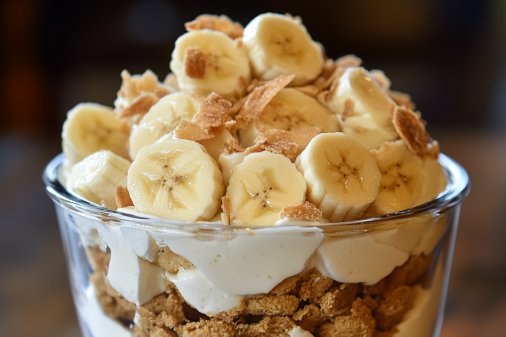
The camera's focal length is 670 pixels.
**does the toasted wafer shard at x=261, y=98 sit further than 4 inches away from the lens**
Yes

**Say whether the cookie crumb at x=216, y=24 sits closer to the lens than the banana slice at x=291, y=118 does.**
No

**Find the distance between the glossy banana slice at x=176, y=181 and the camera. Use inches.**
8.5

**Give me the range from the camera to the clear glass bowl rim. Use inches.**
7.6

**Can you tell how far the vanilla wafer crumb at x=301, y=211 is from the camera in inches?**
8.0

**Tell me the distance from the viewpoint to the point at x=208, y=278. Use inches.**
7.9

